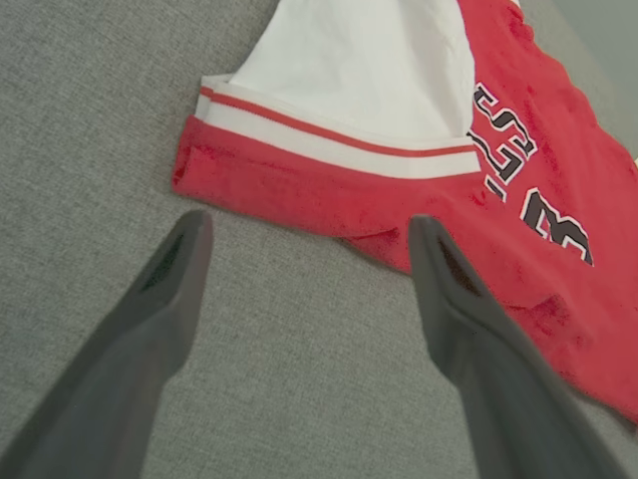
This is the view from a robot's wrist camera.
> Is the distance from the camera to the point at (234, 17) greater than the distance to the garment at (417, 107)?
No
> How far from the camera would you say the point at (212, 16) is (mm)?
~200 mm
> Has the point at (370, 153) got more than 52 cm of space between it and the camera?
No
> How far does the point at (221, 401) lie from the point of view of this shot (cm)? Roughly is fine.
~19 cm
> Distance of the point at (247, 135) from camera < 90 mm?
No
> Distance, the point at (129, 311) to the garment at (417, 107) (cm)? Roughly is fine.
~20 cm
